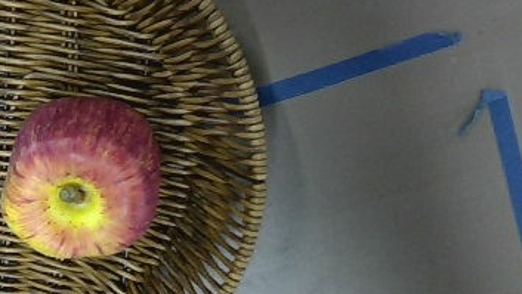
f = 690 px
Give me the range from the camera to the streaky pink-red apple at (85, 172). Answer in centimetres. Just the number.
27.3
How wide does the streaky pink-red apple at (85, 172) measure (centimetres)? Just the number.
6.2
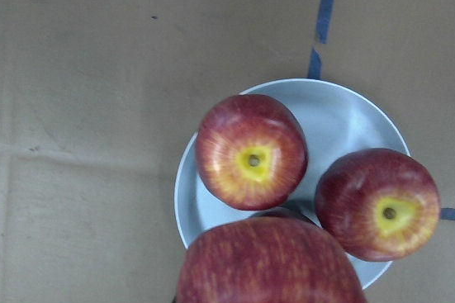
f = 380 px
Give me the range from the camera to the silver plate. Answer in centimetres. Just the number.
29.3
